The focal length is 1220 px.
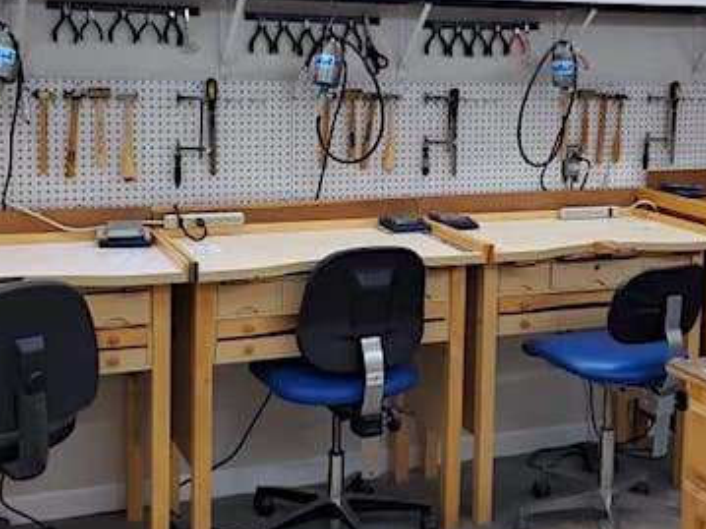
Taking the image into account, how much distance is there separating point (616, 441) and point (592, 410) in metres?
0.22

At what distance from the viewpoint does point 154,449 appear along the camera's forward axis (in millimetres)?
3392

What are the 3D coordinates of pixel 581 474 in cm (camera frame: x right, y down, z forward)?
(79, 73, 423)

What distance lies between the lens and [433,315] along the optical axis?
3.61 metres

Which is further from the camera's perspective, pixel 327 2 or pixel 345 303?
pixel 327 2

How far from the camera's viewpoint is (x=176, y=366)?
3638 millimetres

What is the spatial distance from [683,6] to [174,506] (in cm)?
241

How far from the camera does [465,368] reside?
151 inches

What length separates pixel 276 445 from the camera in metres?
4.11

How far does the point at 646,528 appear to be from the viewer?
3.76 m

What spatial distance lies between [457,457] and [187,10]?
5.21 ft

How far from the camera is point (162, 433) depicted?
3.39 m

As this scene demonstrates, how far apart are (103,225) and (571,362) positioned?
1.46m

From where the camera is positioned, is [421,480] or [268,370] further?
[421,480]

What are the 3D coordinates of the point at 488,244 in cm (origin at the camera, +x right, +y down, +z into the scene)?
(40, -6, 358)

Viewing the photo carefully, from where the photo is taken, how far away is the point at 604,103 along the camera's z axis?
4373mm

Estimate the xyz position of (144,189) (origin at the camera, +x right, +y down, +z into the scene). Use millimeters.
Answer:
(-642, -232, 3821)

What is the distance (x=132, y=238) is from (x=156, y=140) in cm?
40

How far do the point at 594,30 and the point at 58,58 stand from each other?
1871 millimetres

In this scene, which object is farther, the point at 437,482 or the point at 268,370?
the point at 437,482

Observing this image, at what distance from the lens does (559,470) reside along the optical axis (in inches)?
168
